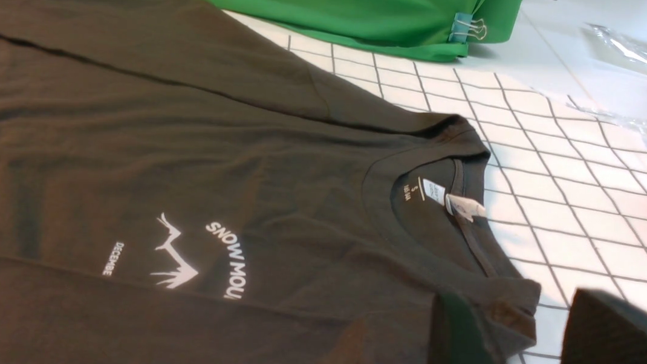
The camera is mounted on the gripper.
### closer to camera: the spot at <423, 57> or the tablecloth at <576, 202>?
Going with the tablecloth at <576, 202>.

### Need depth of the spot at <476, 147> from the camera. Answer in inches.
The depth is 18.5 in.

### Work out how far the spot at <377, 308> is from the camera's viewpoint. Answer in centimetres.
Estimated at 31.1 cm.

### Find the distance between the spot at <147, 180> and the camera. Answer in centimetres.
Looks like 35.8 cm.

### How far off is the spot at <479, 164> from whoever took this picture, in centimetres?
The camera is 46.0 cm from the spot at <479, 164>.

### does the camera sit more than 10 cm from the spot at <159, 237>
Yes

